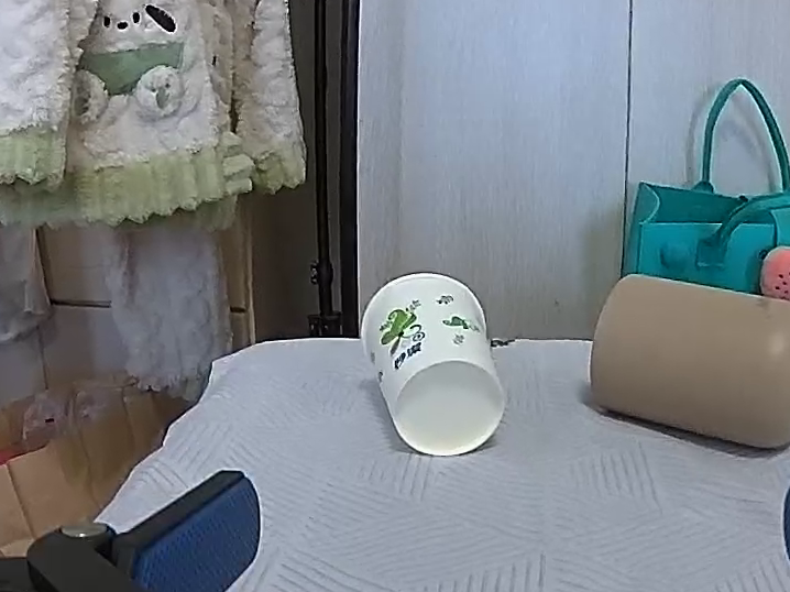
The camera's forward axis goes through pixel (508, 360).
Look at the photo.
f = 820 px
Query: What are the coordinates, in millimetres, of the white cup in a camera-centered frame with axes x right, y down, z forward?
Result: (-40, 23, 382)
Query: The camera defines the axes x right, y down, z forward. What's the position of the beige matte cylindrical bottle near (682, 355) relative to it in millimetres?
Result: (83, 34, 393)
